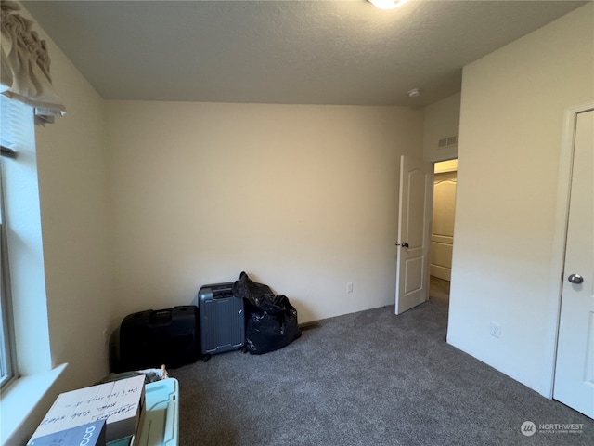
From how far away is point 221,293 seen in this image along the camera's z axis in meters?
2.35

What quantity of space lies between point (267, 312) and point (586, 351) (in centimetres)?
230

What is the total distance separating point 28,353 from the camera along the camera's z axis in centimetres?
122

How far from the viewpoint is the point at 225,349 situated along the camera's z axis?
234 cm

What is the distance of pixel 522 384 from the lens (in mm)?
1886

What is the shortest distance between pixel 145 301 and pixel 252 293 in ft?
3.43

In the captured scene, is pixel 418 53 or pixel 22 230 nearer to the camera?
pixel 22 230

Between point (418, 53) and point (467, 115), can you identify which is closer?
point (418, 53)

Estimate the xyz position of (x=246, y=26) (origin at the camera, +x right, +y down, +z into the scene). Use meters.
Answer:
(-0.31, -1.19, 1.48)

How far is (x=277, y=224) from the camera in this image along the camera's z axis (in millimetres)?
2758

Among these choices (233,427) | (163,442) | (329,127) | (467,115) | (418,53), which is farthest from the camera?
(329,127)

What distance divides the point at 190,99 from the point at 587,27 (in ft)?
9.72

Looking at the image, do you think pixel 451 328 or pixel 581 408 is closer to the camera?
pixel 581 408

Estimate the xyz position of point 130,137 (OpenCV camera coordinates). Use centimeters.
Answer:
(-156, -79, 228)

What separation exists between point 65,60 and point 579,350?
3.87 metres

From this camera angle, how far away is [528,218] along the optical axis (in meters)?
1.83

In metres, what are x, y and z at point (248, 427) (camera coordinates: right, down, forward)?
(-0.31, 1.31, 1.57)

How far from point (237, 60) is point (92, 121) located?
4.14 ft

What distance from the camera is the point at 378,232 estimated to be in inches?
127

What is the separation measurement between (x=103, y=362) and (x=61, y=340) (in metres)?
0.78

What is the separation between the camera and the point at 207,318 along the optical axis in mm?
2268

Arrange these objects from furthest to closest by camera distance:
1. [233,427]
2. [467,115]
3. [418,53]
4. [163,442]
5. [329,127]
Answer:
1. [329,127]
2. [467,115]
3. [418,53]
4. [233,427]
5. [163,442]

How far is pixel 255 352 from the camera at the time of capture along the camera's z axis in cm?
233
